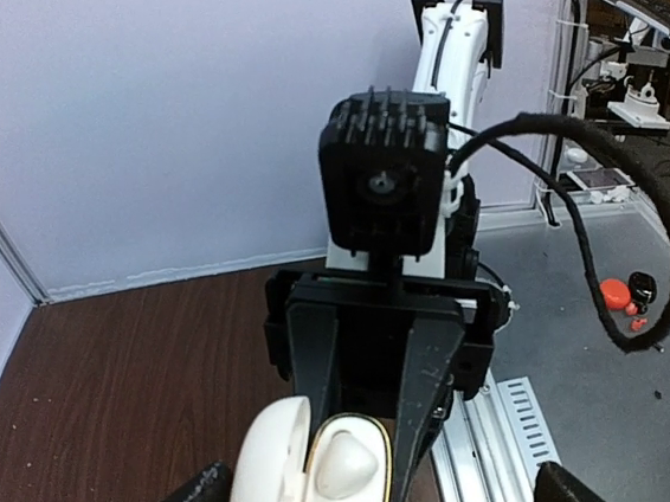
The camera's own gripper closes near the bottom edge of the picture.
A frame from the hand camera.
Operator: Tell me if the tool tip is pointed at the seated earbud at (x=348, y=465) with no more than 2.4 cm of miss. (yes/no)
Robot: Yes
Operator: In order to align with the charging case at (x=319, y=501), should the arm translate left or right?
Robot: Left
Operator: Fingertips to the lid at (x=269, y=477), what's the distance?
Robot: 29 mm
